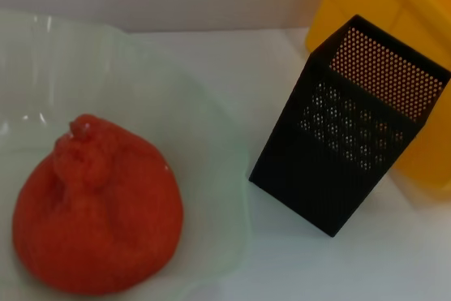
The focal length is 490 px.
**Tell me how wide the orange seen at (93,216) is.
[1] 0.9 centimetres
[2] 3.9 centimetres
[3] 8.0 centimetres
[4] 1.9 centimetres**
[3] 8.0 centimetres

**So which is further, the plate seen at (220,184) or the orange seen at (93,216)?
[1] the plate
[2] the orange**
[1] the plate

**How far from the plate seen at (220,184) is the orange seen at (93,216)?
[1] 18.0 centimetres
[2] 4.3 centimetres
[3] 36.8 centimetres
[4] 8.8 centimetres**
[4] 8.8 centimetres

